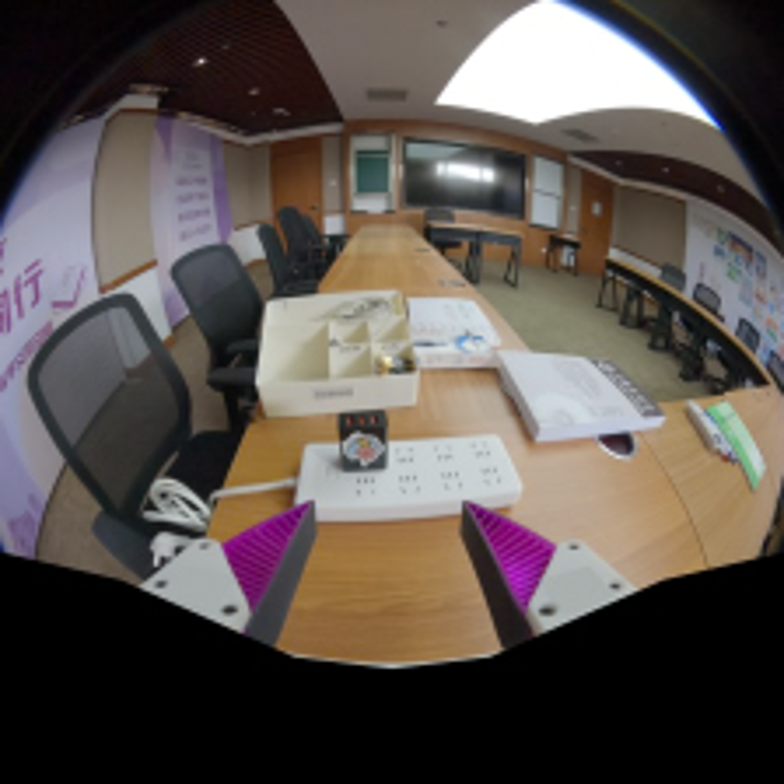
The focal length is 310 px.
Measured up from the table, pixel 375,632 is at 0.0 centimeters.
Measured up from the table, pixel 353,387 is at 3.6 centimeters.
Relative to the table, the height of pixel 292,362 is 3.8 centimeters.
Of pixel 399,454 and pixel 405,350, pixel 405,350 is higher.
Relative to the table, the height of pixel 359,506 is 2.8 centimeters.
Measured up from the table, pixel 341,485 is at 2.8 centimeters.
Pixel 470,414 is 0.0 centimeters above the table.
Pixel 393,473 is 2.8 centimeters above the table.
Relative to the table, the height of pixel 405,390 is 2.5 centimeters.
